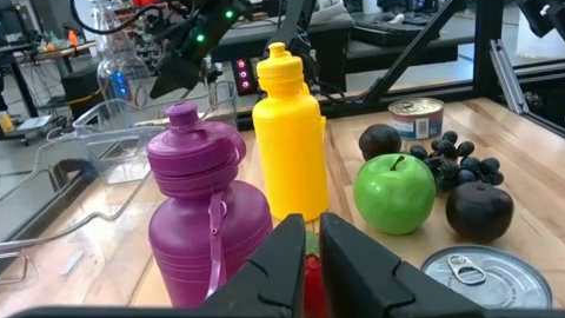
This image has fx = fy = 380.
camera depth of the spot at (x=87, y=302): 14.3 inches
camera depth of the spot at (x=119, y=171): 24.8 inches
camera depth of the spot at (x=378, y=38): 41.9 inches
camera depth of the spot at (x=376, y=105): 29.8 inches
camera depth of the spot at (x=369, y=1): 171.4 inches
